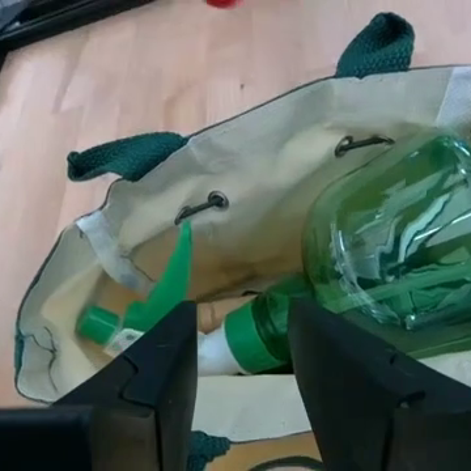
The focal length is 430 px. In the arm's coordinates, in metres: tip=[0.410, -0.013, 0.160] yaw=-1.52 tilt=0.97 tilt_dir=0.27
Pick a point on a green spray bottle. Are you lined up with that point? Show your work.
Green spray bottle: pixel (406, 249)
Spot straight below the gripper: (269, 363)
Offset right in the image ≈ 0.055 m
Offset up in the image ≈ 0.043 m
Image right, in the arm's axes = (cos(yaw), sin(yaw)) = (cos(-1.52), sin(-1.52)) = (0.051, -0.999)
Image up, in the arm's axes = (-sin(yaw), cos(yaw)) = (0.999, 0.051)
Move = offset right · image right + offset up · image up = 0.055 · (0.051, -0.999) + 0.043 · (0.999, 0.051) = (0.046, -0.053) m
New position = tip + move = (0.410, -0.013) + (0.046, -0.053) = (0.456, -0.066) m
Distance to move = √(0.046² + (-0.053)²) = 0.070 m
Lined up (within 0.02 m)? 0.070 ≥ 0.02, so no
